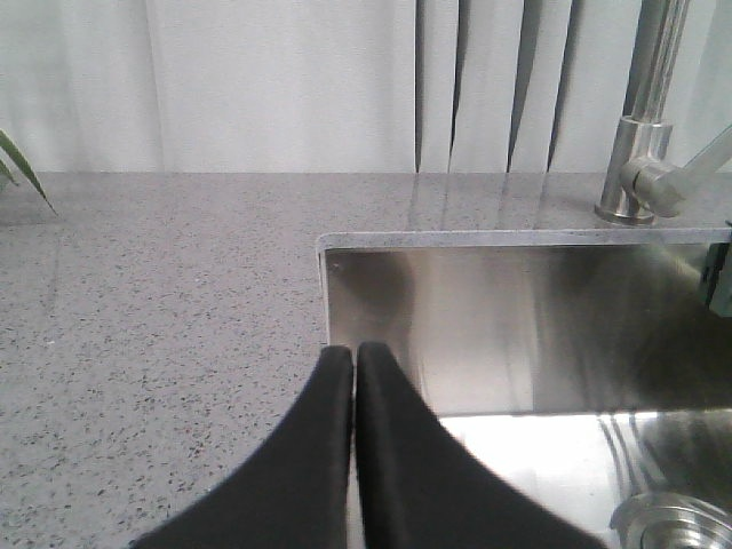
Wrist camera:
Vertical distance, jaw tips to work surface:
10.9 cm
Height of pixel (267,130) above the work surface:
4.8 cm
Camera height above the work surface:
18.7 cm
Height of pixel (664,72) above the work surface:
13.2 cm
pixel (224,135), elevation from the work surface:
4.2 cm
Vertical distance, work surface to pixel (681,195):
4.6 cm
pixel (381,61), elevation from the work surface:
12.0 cm
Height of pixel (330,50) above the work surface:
13.0 cm
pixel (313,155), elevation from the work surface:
1.9 cm
